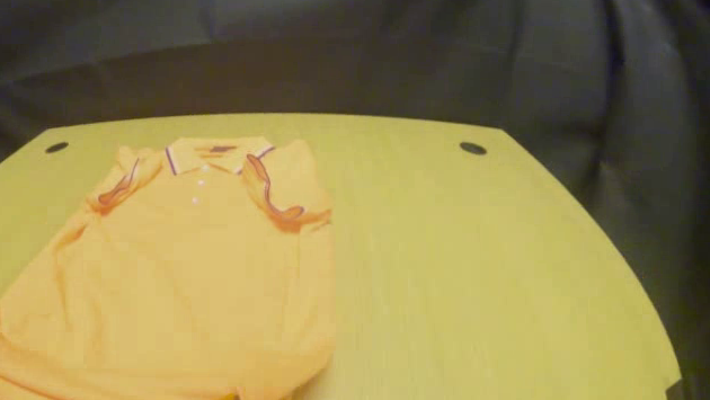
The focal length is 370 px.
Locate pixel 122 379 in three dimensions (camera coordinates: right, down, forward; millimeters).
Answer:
(-163, 149, 191)

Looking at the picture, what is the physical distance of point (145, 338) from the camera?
239 mm

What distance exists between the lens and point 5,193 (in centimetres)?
39.6

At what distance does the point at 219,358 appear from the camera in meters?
0.240

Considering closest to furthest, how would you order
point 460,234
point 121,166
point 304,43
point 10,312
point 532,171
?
point 10,312
point 460,234
point 121,166
point 532,171
point 304,43

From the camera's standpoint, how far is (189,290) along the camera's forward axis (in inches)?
11.66

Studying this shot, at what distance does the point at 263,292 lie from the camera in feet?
1.021

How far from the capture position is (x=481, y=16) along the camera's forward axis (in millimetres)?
682

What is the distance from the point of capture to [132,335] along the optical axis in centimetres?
23.7

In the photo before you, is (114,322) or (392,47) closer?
(114,322)

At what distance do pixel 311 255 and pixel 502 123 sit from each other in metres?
0.670

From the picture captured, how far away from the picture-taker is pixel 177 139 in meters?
0.607

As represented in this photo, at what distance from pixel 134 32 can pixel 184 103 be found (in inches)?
9.26

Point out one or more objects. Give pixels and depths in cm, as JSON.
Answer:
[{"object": "shirt", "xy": [178, 302], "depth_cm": 28.1}]

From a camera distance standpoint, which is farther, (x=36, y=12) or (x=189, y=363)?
(x=36, y=12)

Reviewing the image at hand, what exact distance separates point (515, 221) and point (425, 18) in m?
0.520

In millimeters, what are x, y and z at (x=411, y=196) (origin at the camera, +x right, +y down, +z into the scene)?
(78, -6, 488)

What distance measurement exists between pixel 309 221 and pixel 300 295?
0.107 metres
